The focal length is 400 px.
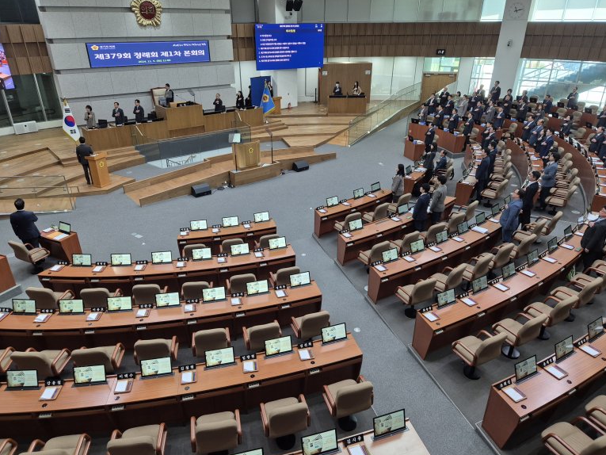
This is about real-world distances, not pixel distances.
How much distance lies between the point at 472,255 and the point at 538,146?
803cm

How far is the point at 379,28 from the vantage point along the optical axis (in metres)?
22.4

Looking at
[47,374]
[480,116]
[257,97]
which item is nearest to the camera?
[47,374]

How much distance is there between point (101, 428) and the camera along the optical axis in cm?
504

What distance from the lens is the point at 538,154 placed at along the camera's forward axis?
13.6 m

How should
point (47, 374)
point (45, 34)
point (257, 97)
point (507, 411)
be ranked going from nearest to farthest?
point (507, 411) < point (47, 374) < point (45, 34) < point (257, 97)

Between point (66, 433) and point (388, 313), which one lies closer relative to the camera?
point (66, 433)

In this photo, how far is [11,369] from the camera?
18.2 ft

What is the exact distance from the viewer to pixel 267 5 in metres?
19.9

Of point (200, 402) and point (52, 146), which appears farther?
point (52, 146)

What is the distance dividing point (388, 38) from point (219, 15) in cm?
975

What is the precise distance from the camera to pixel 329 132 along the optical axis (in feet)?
60.3

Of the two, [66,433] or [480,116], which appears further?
[480,116]

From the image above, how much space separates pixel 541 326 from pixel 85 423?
6461 millimetres

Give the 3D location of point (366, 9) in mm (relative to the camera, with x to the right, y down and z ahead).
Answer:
(3539, -12181, 22595)

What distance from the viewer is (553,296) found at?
6.61 metres

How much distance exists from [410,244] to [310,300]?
254 cm

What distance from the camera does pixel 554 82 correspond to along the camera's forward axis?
822 inches

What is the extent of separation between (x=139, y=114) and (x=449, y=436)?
14.5 meters

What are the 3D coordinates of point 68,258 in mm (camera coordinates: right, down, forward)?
(-5120, 667, 8824)

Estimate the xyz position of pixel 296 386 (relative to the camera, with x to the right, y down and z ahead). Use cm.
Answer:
(-9, 217, 550)

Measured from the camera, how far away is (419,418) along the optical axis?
209 inches

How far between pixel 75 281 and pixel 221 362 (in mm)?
3780
